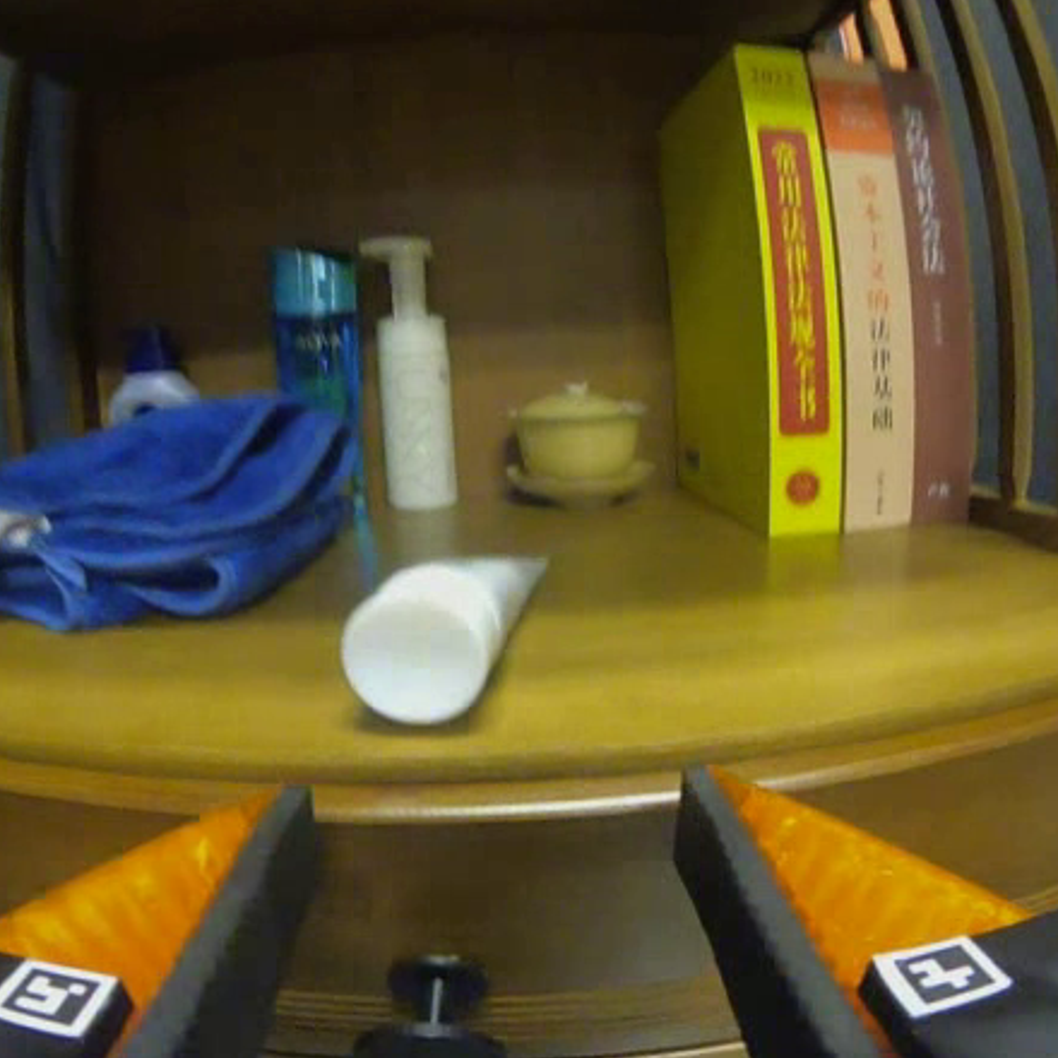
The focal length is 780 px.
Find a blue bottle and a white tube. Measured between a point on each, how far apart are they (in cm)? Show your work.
Blue bottle: pixel (304, 272), depth ≈ 44.1 cm
White tube: pixel (431, 621), depth ≈ 17.6 cm
Gap in the image plane ≈ 19.9 cm
Depth gap = 44.1 - 17.6 = 26.5 cm
Straight-line distance = sqrt(gap in the image plane^2 + depth gap^2) = sqrt(19.9^2 + 26.5^2) = 33.1 cm
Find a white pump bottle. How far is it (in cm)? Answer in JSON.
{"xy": [409, 333], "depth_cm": 46.2}
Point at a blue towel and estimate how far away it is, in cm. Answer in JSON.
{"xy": [164, 513], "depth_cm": 27.9}
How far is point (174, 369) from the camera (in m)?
0.49
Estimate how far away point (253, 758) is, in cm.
16.7
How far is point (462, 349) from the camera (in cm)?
50.1
